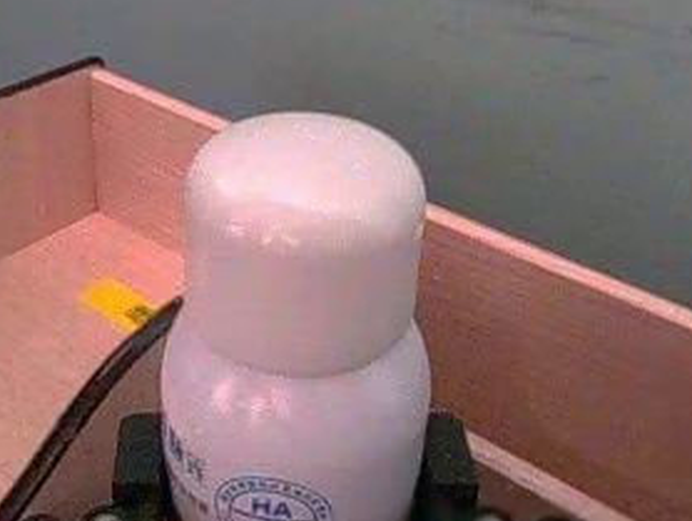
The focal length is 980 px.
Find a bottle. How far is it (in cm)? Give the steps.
Pixel: (292, 357)
Endpoints: (162, 385), (429, 381)
Span in pixels = √((429 - 162)² + (385 - 381)²) = 267 px
Physical span ≈ 3.9 cm
Distance = focal length · physical span / span in pixels = 980 · 3.9 / 267 = 14.3 cm
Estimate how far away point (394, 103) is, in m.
0.352
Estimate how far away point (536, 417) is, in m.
0.240
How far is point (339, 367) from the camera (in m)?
0.135
